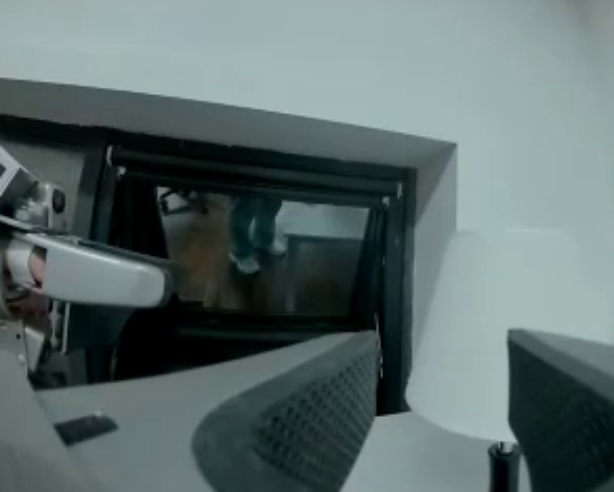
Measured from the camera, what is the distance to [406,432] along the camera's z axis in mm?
553

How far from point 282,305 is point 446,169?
1.05 m

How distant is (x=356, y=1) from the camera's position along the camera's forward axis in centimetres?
64.7

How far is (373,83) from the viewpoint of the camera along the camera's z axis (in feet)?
2.11

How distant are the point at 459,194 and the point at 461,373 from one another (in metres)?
0.52

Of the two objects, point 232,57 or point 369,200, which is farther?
point 369,200

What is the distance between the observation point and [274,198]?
0.93m

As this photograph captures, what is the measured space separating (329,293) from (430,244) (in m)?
0.80

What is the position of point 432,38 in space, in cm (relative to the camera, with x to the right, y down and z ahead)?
(28.2, -52.7, 64.9)

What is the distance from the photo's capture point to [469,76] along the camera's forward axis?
65.1 centimetres

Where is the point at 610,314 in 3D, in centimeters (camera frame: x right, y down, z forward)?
(89.4, 27.8, 68.8)

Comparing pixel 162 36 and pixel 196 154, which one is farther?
pixel 196 154

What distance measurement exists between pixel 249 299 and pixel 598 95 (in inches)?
65.23

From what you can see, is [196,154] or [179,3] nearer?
[179,3]

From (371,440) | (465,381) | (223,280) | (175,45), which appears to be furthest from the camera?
(223,280)

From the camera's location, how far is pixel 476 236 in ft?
0.80

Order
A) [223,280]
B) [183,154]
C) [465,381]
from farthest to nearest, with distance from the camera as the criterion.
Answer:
[223,280] → [183,154] → [465,381]

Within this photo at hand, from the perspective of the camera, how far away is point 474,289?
0.23 metres

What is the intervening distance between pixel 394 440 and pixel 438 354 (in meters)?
0.38

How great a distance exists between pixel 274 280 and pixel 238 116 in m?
0.95

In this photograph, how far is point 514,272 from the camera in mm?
213

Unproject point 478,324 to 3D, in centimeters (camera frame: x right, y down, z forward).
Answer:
(12.6, 6.7, 22.2)

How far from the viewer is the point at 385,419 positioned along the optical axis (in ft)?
2.00
